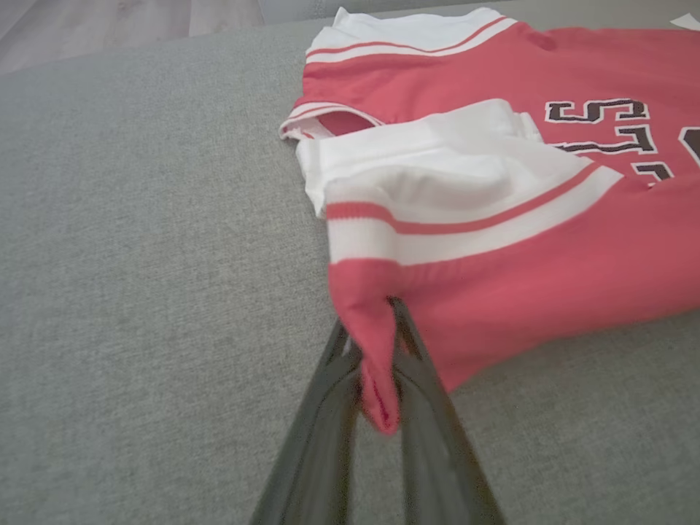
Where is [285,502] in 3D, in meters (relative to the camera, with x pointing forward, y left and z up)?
(0.053, 0.010, -0.037)

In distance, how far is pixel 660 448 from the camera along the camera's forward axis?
4.39 inches

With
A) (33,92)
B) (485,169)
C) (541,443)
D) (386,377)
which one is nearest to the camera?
(386,377)

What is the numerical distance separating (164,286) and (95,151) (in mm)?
117

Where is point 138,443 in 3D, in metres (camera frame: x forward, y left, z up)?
(0.117, 0.070, -0.060)

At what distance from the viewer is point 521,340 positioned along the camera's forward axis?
0.401 ft

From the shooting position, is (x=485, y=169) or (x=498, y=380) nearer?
(x=498, y=380)

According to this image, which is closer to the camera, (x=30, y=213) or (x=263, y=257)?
(x=263, y=257)

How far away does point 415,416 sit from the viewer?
68 millimetres

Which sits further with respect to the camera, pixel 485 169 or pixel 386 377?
pixel 485 169

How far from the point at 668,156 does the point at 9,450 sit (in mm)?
312

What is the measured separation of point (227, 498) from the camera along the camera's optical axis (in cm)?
10.8

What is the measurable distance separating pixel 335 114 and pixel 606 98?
6.54 inches

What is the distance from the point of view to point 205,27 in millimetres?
1352

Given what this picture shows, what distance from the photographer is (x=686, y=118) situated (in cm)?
19.5

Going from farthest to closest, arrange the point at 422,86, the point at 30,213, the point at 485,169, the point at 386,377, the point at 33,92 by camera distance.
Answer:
the point at 33,92 → the point at 422,86 → the point at 30,213 → the point at 485,169 → the point at 386,377

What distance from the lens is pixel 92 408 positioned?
0.124 metres

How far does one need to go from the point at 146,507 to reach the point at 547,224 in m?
0.171

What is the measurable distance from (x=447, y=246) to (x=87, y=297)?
0.477 feet

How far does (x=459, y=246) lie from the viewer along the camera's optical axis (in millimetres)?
131

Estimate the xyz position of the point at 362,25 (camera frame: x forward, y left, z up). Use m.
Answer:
(0.271, -0.009, 0.178)

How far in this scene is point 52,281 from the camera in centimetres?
15.5

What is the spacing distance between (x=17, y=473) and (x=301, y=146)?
167 mm
